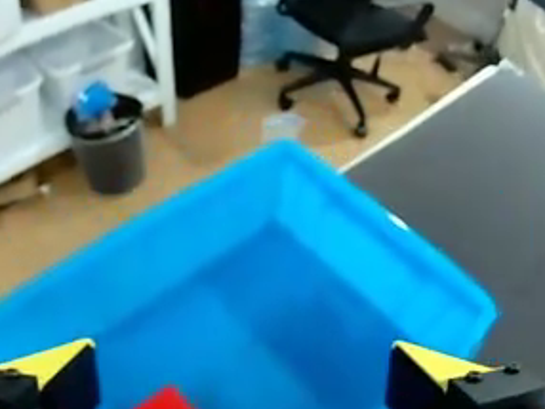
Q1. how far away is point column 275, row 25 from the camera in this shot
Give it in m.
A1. about 1.729 m

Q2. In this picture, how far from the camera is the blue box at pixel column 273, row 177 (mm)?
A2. about 263 mm

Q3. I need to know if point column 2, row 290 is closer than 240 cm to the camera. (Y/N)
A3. Y

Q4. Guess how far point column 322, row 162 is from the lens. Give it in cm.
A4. about 24.9 cm

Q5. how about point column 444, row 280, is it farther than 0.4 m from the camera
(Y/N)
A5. N

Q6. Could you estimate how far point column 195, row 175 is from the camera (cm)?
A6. about 133.9 cm

